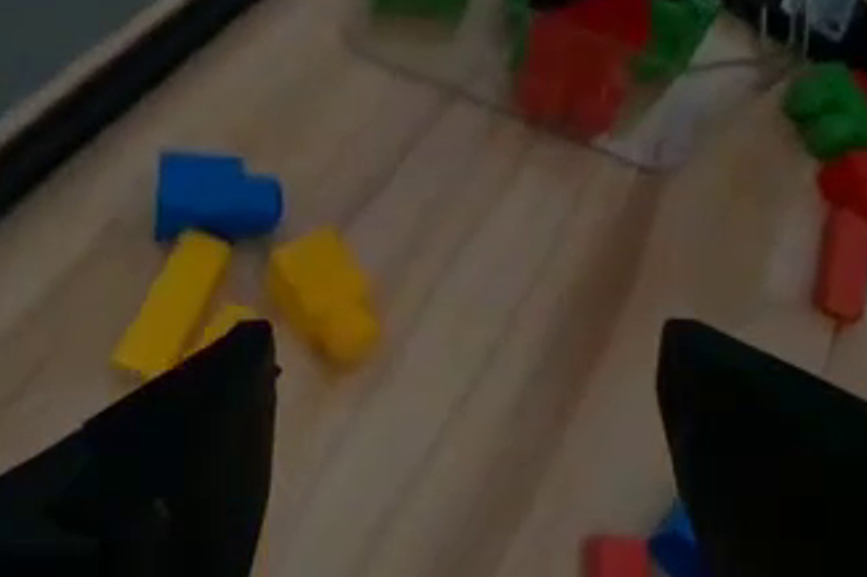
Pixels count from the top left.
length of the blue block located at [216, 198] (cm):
5.6
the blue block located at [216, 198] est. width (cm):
3.8
